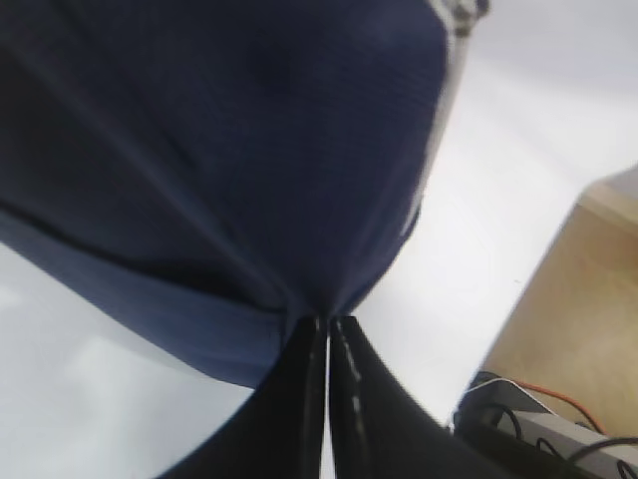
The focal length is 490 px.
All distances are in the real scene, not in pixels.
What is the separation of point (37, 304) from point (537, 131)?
0.316 m

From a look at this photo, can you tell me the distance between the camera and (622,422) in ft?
3.482

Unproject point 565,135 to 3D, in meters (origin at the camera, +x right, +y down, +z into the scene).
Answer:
(0.166, -0.060, 0.334)

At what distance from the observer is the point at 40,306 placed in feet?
0.805

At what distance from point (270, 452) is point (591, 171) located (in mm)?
329

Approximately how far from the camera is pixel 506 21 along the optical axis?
1.178 ft

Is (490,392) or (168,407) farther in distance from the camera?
(490,392)

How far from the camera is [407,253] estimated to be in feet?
0.939

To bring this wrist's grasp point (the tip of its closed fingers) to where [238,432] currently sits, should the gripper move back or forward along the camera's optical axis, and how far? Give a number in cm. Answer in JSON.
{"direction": "back", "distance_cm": 4.9}

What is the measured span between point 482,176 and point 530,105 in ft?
0.229

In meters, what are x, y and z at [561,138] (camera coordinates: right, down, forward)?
(0.163, -0.057, 0.333)

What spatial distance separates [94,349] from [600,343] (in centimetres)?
116.6

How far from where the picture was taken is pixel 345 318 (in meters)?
0.114

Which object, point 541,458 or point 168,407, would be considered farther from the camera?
point 541,458

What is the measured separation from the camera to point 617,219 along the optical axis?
1243 mm

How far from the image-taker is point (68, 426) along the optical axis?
23.0 cm

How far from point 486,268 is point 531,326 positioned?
920 millimetres

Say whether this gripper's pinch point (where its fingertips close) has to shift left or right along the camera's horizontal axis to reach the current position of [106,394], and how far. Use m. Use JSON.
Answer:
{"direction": "left", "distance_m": 0.105}

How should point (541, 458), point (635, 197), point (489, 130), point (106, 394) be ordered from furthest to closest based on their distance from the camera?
point (635, 197) > point (541, 458) > point (489, 130) > point (106, 394)

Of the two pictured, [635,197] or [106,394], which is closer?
[106,394]

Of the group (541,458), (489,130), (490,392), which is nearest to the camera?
(489,130)

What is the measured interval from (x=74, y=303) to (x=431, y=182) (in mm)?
212

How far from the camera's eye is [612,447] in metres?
0.626

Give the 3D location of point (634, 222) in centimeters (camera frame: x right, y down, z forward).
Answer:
(79.3, -0.4, 124.5)

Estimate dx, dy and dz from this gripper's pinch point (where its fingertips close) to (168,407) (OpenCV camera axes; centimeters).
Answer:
(-7.6, 5.4, 12.0)

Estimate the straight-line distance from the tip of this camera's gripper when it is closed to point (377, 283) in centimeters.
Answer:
16.0

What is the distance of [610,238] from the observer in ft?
4.001
